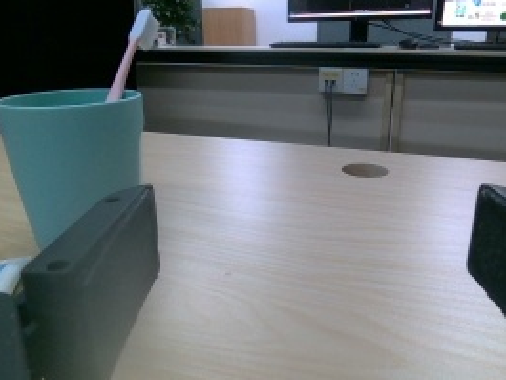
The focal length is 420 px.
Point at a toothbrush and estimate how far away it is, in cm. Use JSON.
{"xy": [146, 25], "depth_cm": 30.9}
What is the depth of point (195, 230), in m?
0.31
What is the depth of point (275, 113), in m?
1.56
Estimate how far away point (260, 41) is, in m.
3.33
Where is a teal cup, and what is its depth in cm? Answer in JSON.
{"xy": [69, 132], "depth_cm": 22.9}
